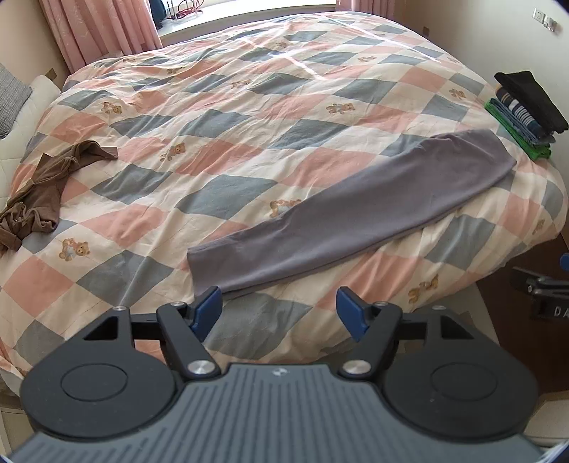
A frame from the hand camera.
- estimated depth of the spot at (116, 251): 46.2 cm
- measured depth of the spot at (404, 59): 76.5 cm
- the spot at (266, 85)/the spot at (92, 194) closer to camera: the spot at (92, 194)
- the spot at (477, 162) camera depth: 53.5 cm
